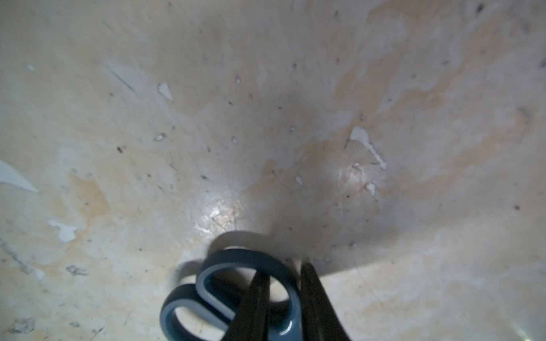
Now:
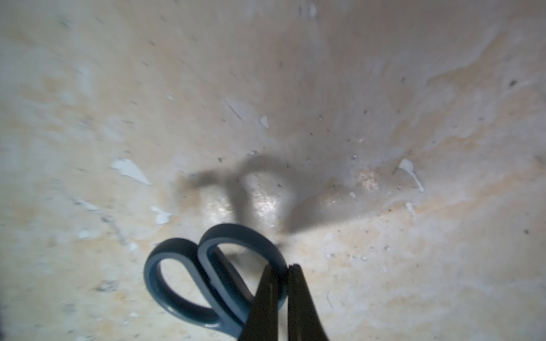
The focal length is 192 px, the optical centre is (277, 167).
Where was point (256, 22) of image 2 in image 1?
out of view
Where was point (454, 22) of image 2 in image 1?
out of view
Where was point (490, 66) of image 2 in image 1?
out of view
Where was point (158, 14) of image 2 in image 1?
out of view
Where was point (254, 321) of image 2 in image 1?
on the gripper
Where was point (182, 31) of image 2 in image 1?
out of view
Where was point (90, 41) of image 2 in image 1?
out of view
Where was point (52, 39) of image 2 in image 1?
out of view
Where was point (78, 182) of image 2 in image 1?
out of view
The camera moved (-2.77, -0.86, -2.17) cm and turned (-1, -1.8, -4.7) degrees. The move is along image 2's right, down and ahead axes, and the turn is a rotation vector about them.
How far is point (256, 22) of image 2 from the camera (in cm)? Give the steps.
Same point in image 1: out of view, so can't triangulate
Estimated depth ≈ 7.3 cm
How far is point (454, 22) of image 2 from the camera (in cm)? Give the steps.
Same point in image 1: out of view, so can't triangulate
Estimated depth ≈ 6.9 cm
